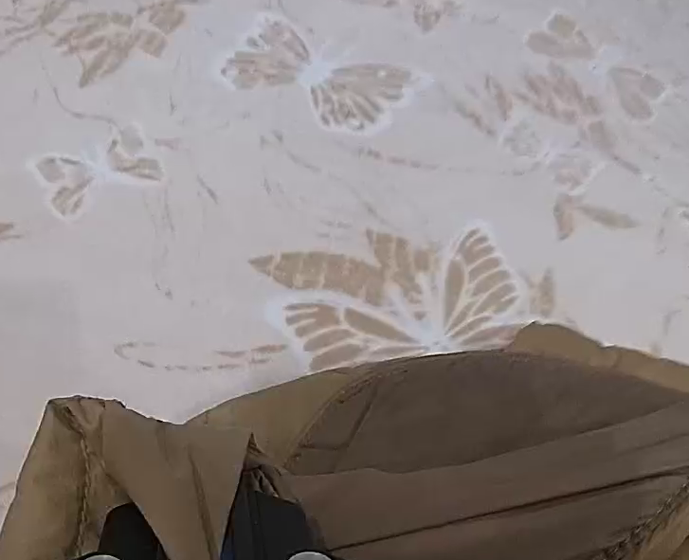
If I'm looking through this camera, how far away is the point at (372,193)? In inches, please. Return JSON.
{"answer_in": 11.5}

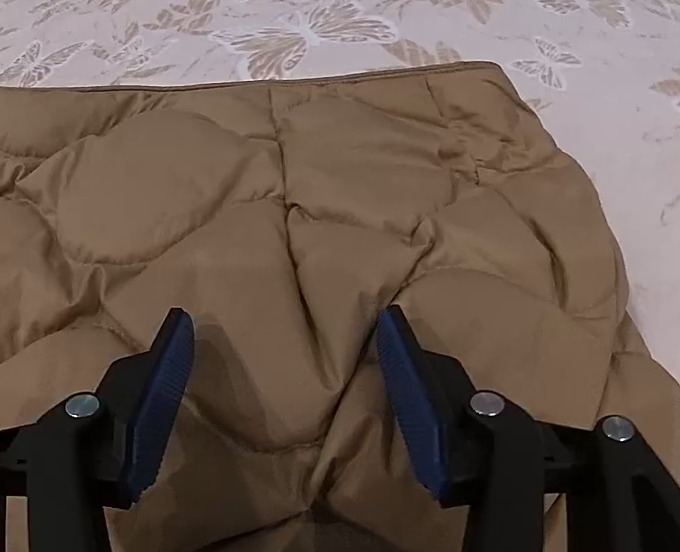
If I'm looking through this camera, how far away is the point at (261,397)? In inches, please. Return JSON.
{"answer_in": 4.7}

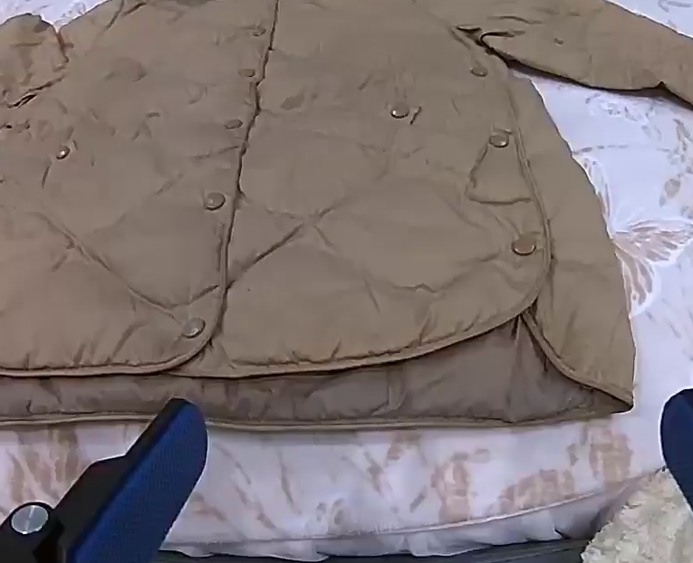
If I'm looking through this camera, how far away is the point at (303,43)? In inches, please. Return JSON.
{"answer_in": 18.7}

